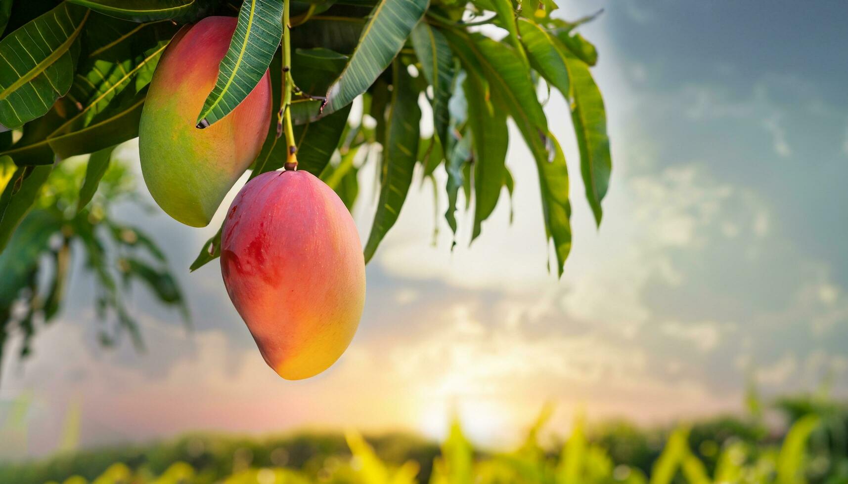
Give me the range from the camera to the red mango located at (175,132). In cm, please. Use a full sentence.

In camera coordinates, the red mango located at (175,132) has a depth of 47.1cm.

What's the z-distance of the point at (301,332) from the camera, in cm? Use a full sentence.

The point at (301,332) appears at a camera distance of 46.5cm.

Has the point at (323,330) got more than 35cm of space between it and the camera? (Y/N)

Y.

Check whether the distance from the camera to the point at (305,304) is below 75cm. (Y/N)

Y.

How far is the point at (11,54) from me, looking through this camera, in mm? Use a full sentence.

Looking through the camera, the point at (11,54) is about 502mm away.

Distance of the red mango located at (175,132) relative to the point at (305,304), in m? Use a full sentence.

Measured point to point, the point at (305,304) and the red mango located at (175,132) are 0.110m apart.

